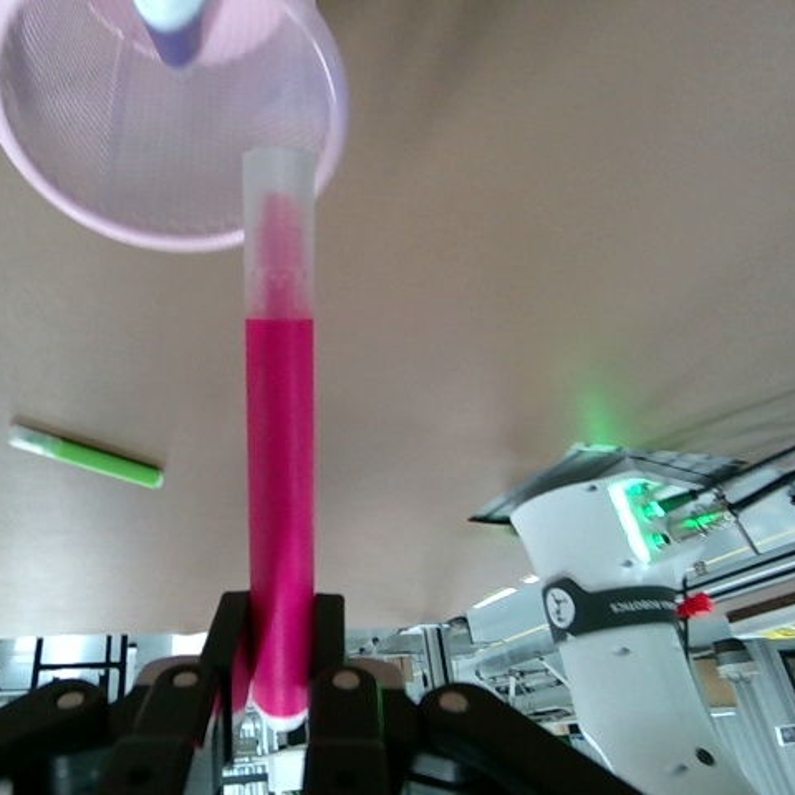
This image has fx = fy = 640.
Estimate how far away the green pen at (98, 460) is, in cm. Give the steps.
Actual size: about 12.7 cm
Edges: (8, 433), (162, 480)
Apparent size = sqrt((162 - 8)^2 + (480 - 433)^2) = 161 px
Distance from the camera = focal length * actual size / apparent size = 640 * 12.7 / 161 = 50.5 cm
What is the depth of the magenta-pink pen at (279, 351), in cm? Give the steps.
Actual size: about 12.8 cm
Edges: (279, 148), (279, 729)
Apparent size = 729 - 148 = 581 px
Distance from the camera = focal length * actual size / apparent size = 640 * 12.8 / 581 = 14.1 cm
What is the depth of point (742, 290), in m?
0.405
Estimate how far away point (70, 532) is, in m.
0.660
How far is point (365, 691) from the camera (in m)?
0.114
